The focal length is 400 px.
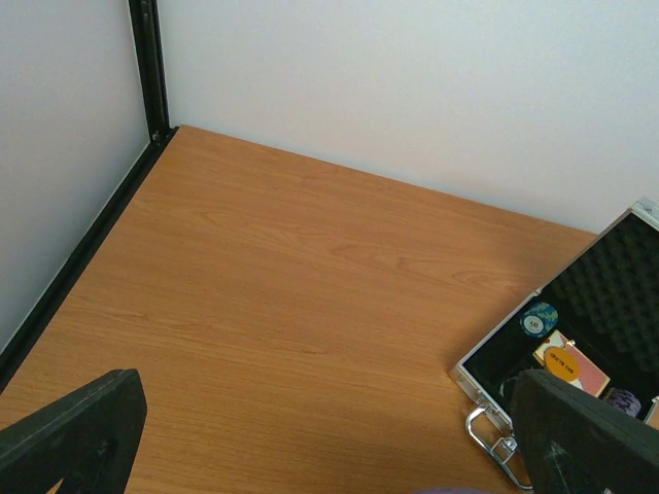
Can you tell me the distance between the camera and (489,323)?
596 mm

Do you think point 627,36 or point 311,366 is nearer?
point 311,366

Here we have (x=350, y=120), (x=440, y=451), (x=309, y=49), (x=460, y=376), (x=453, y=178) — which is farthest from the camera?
(x=453, y=178)

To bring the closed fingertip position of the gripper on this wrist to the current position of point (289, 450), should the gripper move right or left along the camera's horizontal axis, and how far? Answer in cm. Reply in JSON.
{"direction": "left", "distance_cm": 3.9}

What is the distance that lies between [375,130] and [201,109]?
0.31 metres

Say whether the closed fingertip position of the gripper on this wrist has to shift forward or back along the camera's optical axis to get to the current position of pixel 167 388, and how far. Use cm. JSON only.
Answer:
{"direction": "forward", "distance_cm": 34.6}

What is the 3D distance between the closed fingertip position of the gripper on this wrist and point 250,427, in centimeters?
38.4

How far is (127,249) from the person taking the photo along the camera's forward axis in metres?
0.54

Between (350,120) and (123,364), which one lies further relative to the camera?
(350,120)

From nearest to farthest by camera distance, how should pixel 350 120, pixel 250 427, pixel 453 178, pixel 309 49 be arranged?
pixel 250 427
pixel 309 49
pixel 350 120
pixel 453 178

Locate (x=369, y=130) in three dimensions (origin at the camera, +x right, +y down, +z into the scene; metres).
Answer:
(0.075, -0.206, 0.695)

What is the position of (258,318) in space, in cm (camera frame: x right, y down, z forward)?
(-8.6, 8.9, 51.9)

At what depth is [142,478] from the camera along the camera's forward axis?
1.263 ft

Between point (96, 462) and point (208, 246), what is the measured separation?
1.665ft

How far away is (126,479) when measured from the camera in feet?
0.28

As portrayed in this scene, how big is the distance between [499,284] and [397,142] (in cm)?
29.6

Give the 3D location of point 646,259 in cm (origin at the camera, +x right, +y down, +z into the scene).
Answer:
(37.0, 1.2, 46.0)

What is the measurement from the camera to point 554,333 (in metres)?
0.58

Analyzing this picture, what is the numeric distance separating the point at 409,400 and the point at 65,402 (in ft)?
1.56

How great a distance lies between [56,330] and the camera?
452mm

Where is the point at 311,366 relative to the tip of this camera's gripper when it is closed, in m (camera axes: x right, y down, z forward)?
(-0.018, 0.110, 0.399)

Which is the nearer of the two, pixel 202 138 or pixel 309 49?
pixel 309 49

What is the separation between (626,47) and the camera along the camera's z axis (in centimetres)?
55.0

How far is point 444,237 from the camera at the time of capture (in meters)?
0.69

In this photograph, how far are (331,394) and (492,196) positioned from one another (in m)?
0.51

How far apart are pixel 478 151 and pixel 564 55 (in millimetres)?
186

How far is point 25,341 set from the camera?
482mm
